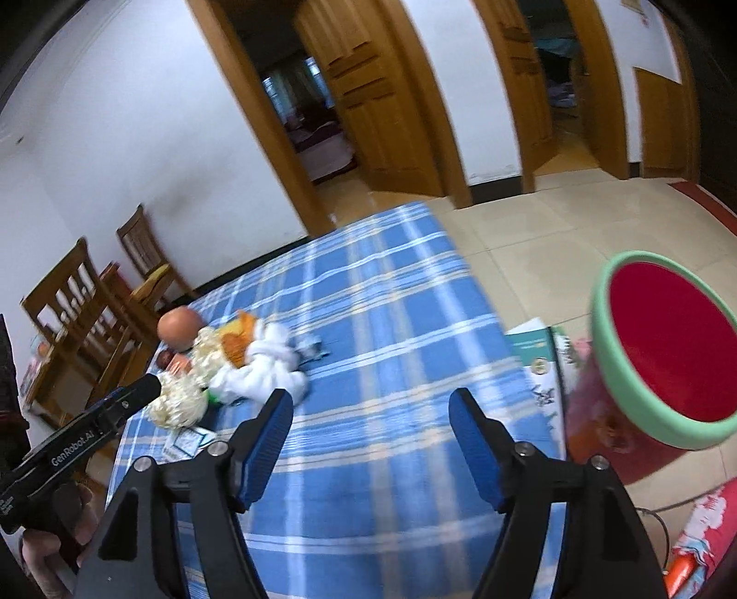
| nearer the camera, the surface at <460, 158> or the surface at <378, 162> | the surface at <460, 158> |
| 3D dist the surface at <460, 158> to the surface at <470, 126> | 0.20 m |
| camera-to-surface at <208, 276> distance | 1.79 m |
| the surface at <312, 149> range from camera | 2.85 m |
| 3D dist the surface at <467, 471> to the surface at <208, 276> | 2.08 m |
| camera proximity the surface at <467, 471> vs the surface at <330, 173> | the surface at <467, 471> |
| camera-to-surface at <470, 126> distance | 1.15 m |
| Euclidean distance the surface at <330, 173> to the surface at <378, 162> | 1.37 m |
